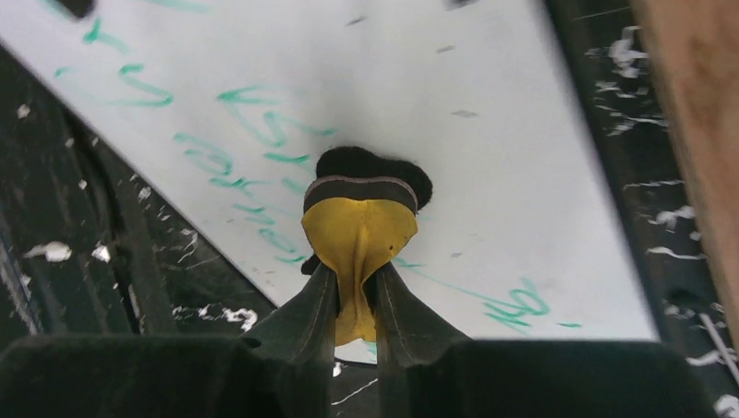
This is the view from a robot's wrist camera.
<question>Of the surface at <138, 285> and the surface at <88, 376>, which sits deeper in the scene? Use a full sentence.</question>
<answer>Comparing the surface at <138, 285> with the surface at <88, 376>, the object at greater depth is the surface at <138, 285>.</answer>
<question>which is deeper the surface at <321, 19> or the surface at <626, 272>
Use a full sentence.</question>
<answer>Of the pair the surface at <321, 19> and the surface at <626, 272>, the one farther out is the surface at <626, 272>.</answer>
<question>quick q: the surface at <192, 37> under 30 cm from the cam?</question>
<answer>Yes.</answer>
